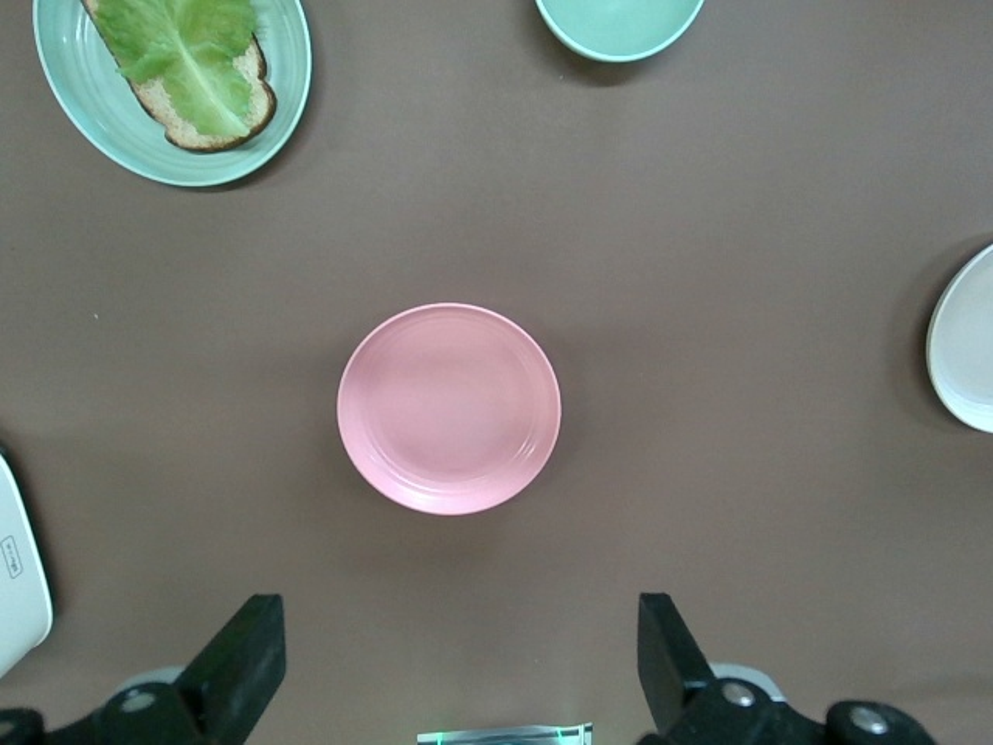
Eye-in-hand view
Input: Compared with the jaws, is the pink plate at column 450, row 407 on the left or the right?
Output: Should be left.
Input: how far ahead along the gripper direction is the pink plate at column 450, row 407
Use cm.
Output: Approximately 39.5 centimetres.
